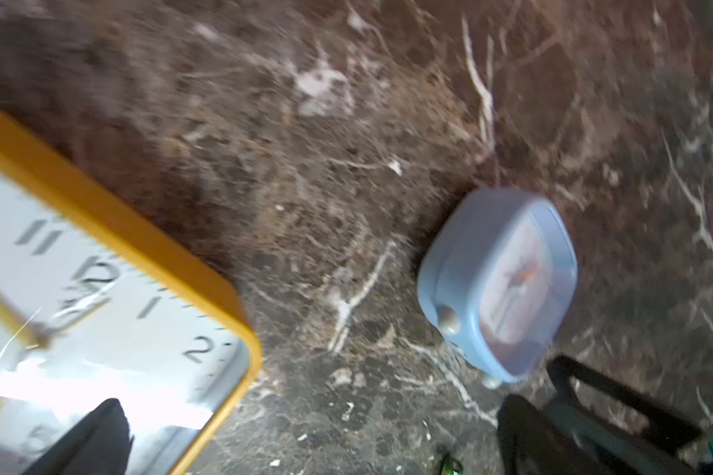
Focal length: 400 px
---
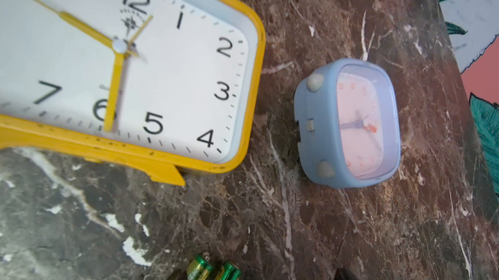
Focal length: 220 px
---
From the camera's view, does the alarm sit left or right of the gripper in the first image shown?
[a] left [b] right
b
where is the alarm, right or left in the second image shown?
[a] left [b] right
a
